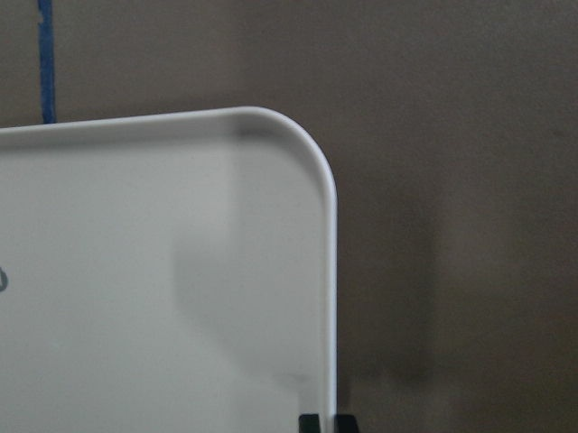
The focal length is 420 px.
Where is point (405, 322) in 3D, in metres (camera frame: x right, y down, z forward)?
(0.046, 0.043, 0.168)

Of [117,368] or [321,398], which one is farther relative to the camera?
[117,368]

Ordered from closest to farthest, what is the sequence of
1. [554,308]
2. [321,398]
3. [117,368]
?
1. [554,308]
2. [321,398]
3. [117,368]

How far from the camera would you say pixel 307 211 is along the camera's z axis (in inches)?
6.84

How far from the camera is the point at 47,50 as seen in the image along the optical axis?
220 millimetres

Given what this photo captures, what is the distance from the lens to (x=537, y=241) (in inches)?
5.91

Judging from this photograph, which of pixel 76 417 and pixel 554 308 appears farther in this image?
pixel 76 417

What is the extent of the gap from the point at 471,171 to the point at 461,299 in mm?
49

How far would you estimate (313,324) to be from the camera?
0.17m

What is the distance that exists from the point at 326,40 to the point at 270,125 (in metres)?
0.04

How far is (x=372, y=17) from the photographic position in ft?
0.53

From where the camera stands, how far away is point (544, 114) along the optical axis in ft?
0.48

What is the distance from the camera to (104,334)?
0.21 m

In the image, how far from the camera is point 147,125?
0.19m

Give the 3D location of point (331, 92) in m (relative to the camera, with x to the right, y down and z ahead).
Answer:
(0.017, -0.050, 0.170)

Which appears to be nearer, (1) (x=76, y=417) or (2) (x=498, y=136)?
(2) (x=498, y=136)

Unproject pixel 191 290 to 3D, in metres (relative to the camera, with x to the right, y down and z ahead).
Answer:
(-0.045, 0.035, 0.192)

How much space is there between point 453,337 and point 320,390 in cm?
5.9

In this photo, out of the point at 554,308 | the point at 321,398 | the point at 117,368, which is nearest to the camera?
the point at 554,308

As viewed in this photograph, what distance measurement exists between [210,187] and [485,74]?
4.68 inches

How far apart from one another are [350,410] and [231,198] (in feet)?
0.34

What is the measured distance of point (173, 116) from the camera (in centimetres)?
18.8
